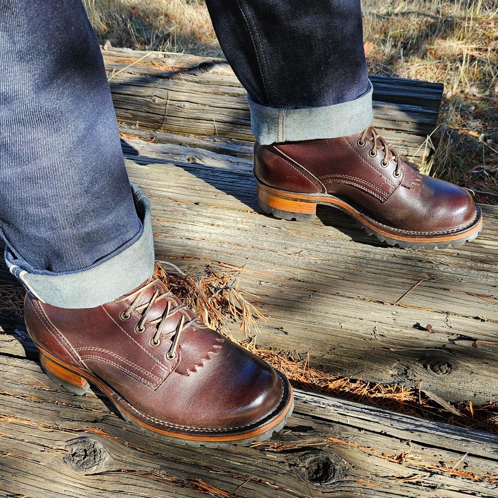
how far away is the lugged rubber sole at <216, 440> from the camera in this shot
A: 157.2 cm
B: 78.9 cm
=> B
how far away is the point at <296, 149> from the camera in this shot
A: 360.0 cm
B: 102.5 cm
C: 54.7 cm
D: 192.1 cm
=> B
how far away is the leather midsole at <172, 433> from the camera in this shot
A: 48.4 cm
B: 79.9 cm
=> B
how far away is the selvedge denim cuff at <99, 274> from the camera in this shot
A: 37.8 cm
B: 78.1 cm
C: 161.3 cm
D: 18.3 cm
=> B
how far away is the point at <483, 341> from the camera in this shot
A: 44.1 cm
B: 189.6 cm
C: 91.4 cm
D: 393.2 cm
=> C
